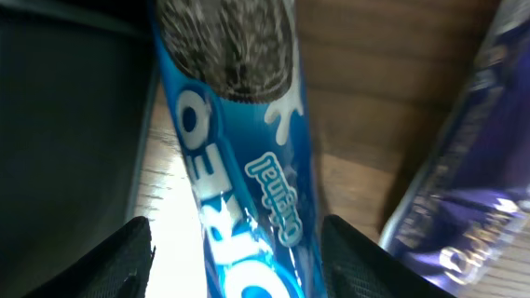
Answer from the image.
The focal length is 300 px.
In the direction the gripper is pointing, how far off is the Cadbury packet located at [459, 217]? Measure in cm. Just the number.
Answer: 1.0
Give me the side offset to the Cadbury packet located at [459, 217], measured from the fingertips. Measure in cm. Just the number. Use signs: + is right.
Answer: 7.9
